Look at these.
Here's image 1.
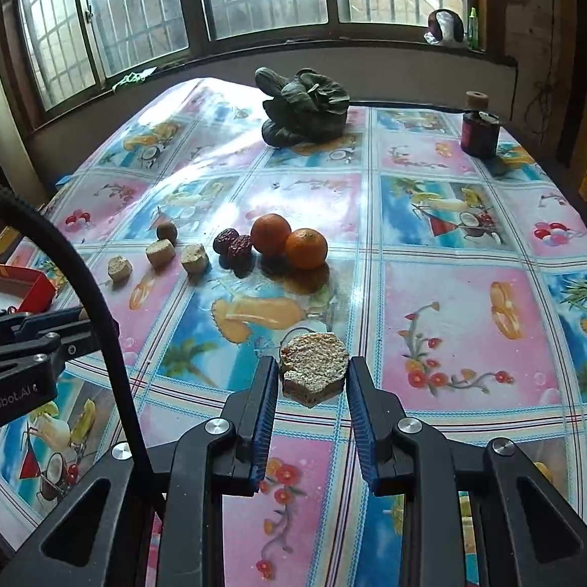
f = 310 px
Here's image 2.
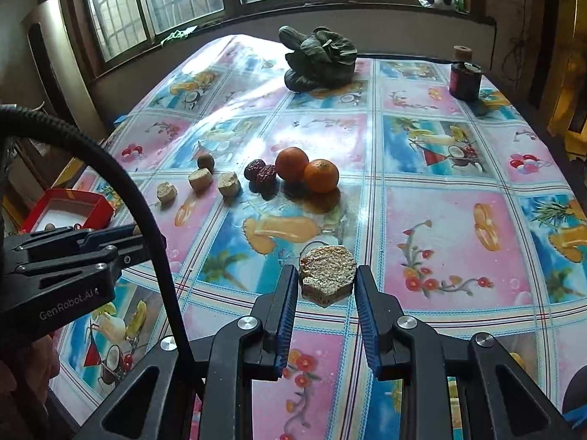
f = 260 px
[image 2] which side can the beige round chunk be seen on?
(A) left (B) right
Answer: (A)
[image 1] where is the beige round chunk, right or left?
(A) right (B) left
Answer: (B)
